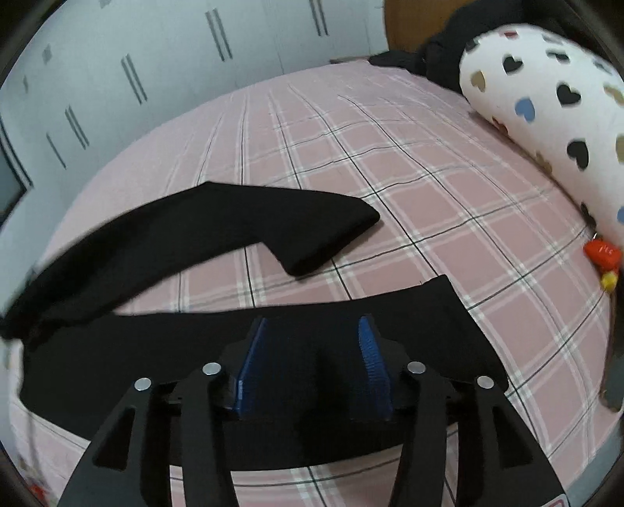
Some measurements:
Q1. What's the range from the camera to the surface at (x=332, y=67)? Use a full sentence.
A1. Measured from the camera, the surface at (x=332, y=67) is 91.0 cm away.

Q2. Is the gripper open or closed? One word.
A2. Open

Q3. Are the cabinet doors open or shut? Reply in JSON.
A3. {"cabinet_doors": "shut"}

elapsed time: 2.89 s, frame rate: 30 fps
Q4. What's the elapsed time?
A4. 2.89 s

Q5. camera to the pink plaid bed located at (x=390, y=156) distance pls
Use a full sentence.
A5. In camera coordinates, the pink plaid bed located at (x=390, y=156) has a depth of 30.2 cm.

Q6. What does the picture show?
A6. A two-fingered gripper is above a dark garment spread on a pink plaid bed, with a heart-patterned pillow to the right and pale cabinets behind.

Q7. For this photo, is the surface at (x=279, y=144) or the surface at (x=317, y=59) closer to the camera? Use a full sentence.
A7. Comparing how far the surface at (x=279, y=144) and the surface at (x=317, y=59) are from the camera, the nearer is the surface at (x=279, y=144).

Q8. Tell me how far into the scene the surface at (x=483, y=410) sits, measured from the camera. Use a full sentence.
A8. The depth of the surface at (x=483, y=410) is 4.8 cm.

